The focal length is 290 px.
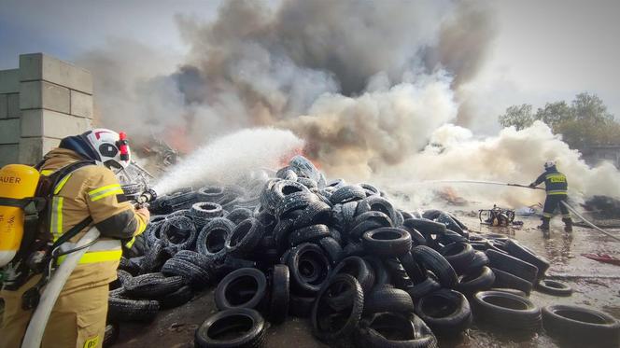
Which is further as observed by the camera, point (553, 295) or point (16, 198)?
point (553, 295)

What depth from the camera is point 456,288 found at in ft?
15.7

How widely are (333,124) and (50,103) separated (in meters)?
19.0

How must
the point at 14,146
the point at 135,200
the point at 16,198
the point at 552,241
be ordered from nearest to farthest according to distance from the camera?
1. the point at 16,198
2. the point at 135,200
3. the point at 14,146
4. the point at 552,241

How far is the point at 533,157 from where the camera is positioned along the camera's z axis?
19.2m

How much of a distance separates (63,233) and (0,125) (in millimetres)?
7601

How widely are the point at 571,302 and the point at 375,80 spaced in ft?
90.7

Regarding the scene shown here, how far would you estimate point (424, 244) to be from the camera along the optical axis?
18.2ft

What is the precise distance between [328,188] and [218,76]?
73.4 feet

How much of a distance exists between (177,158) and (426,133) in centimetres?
2062

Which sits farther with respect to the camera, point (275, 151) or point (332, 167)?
point (332, 167)

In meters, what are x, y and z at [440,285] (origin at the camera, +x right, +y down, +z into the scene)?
(2.04, 1.74, 4.54)

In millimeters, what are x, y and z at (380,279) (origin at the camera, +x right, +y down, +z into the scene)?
(1089, 1631, 4477)

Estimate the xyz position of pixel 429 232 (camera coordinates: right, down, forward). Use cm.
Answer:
(242, 119, 585)

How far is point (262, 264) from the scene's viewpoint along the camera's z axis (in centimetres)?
557

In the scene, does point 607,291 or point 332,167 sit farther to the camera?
point 332,167

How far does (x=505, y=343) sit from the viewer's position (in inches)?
149

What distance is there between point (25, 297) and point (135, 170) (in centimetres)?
940

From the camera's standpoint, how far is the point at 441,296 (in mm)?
4477

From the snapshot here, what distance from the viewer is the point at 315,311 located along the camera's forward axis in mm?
4125

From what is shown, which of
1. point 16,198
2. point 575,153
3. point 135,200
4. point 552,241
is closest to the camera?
point 16,198

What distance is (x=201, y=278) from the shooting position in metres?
5.15

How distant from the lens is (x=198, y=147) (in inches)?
821
